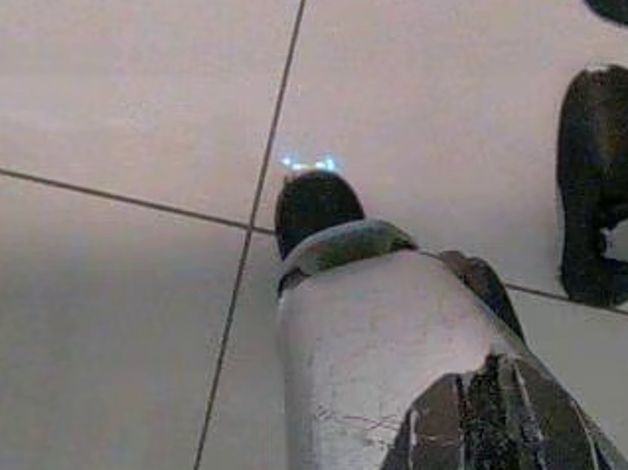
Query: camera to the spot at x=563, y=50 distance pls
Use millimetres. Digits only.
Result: 629
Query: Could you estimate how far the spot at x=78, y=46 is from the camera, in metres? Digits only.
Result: 0.591
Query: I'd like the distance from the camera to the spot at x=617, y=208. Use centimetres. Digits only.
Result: 58.9
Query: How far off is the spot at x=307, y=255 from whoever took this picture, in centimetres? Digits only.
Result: 46.6
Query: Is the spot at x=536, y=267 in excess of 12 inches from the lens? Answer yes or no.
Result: Yes
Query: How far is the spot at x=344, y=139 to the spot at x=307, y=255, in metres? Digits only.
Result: 0.174
